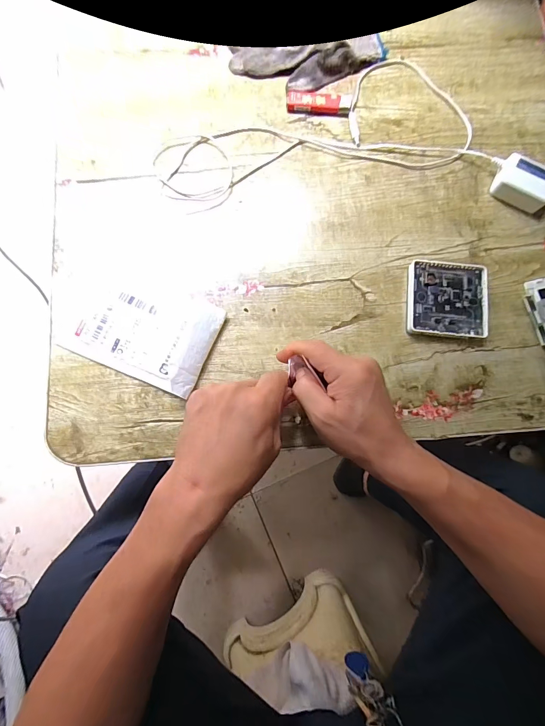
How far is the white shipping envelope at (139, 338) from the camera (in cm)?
38.0
